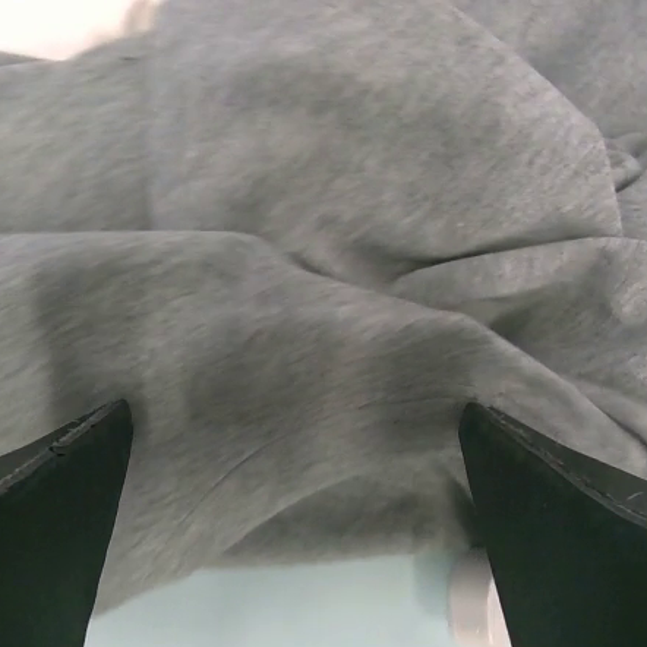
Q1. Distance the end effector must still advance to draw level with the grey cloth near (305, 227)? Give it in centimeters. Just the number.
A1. 4.5

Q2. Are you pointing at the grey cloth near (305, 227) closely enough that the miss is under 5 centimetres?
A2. Yes.

